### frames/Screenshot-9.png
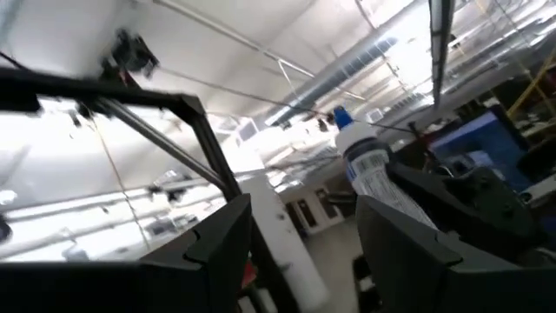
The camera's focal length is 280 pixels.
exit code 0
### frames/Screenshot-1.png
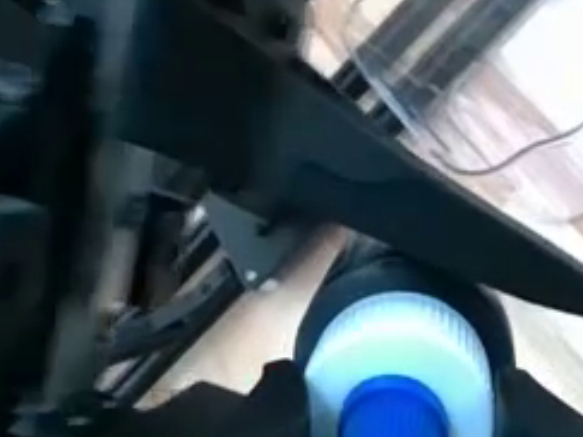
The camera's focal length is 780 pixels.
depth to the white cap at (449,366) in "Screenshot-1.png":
0.1 metres
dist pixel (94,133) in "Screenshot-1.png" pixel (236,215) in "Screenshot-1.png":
0.5 metres
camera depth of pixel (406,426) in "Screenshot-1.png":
0.1 metres
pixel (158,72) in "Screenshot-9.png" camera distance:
2.6 metres
